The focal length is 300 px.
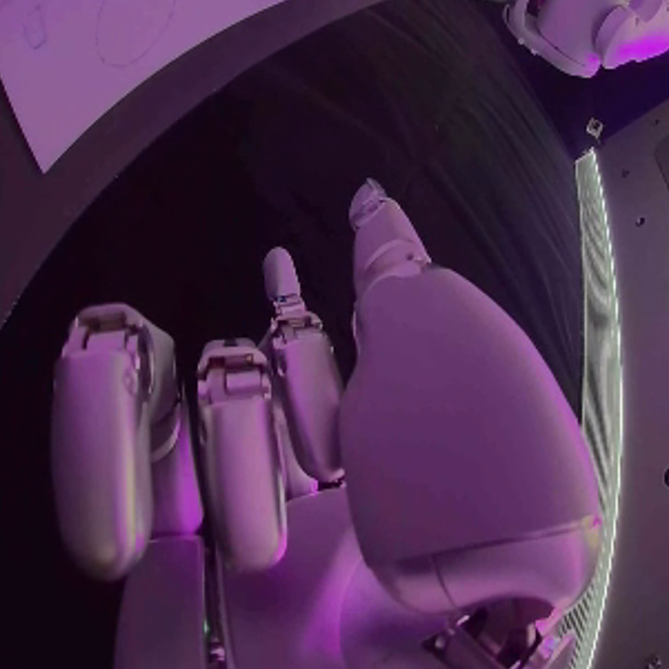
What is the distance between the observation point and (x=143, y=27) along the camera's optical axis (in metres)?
0.143

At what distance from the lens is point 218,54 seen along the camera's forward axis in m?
0.250

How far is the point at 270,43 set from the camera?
319 mm

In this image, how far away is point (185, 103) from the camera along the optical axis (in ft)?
0.870

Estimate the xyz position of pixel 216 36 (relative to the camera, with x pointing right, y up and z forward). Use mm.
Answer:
(-123, 229, 227)

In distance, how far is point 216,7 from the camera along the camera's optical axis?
18.8cm

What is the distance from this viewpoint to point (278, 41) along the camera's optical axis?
33.3 centimetres

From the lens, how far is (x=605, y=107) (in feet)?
5.933

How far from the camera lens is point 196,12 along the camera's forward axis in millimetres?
174

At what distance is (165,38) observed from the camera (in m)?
0.170

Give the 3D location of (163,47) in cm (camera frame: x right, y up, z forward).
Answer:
(-14.2, 17.7, 17.5)
